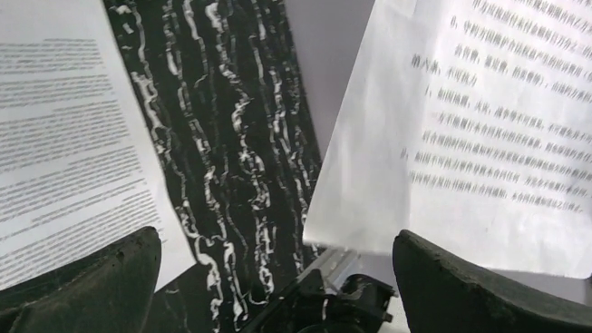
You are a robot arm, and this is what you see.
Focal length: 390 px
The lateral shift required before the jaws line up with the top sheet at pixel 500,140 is 10.1 centimeters to the right.
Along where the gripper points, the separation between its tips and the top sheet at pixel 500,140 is 4.6 centimeters.
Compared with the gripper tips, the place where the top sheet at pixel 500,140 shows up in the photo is higher.
